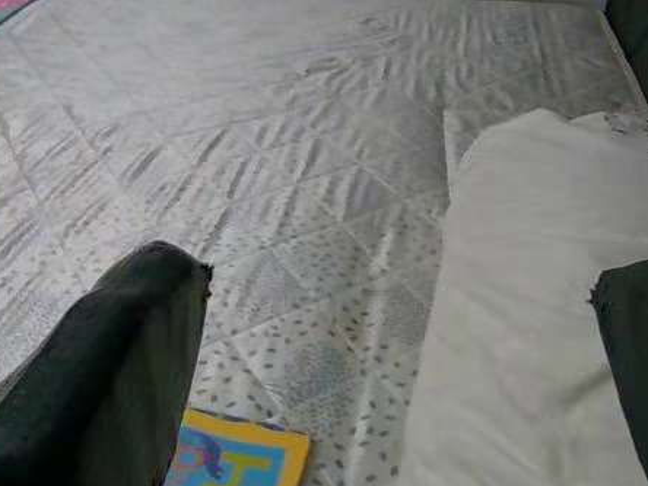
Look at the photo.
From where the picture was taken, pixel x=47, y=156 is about 82.9 cm away.
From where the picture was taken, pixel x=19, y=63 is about 106.7 cm away.
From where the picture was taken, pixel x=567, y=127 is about 60.8 cm away.
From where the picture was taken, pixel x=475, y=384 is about 38.1 cm away.
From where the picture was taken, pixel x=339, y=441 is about 49.8 cm away.
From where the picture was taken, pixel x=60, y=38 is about 115.4 cm away.
